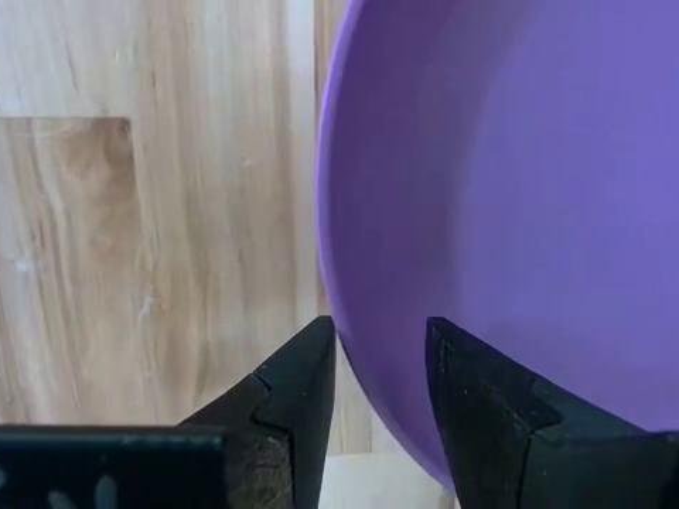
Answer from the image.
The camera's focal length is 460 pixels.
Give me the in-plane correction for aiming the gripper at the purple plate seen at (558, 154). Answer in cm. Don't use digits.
right five centimetres, up four centimetres
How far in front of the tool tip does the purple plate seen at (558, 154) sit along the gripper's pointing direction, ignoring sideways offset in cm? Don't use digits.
four centimetres
